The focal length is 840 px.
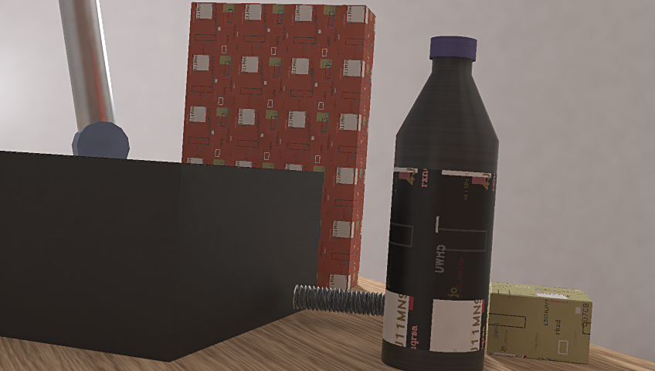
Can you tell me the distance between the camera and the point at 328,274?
34.00 inches

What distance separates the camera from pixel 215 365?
50.5cm

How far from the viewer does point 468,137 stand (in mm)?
515

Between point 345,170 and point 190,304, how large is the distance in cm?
36.0

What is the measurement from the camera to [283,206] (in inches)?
26.20

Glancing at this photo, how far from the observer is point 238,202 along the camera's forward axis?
0.584m

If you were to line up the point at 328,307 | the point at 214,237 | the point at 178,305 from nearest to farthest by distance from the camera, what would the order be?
the point at 178,305, the point at 214,237, the point at 328,307

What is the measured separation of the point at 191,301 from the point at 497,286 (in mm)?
233

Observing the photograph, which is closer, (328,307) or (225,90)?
(328,307)

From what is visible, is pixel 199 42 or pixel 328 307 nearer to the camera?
pixel 328 307

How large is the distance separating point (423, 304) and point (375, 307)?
0.140m

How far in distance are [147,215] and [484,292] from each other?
21.6 cm

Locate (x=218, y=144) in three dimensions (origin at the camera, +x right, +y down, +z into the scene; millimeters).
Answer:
(-115, -44, 891)

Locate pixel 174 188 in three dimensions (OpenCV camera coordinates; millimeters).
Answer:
(-92, 2, 505)

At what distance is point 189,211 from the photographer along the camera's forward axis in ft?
1.699

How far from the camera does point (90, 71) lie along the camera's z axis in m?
1.060

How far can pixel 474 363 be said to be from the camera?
0.527 meters
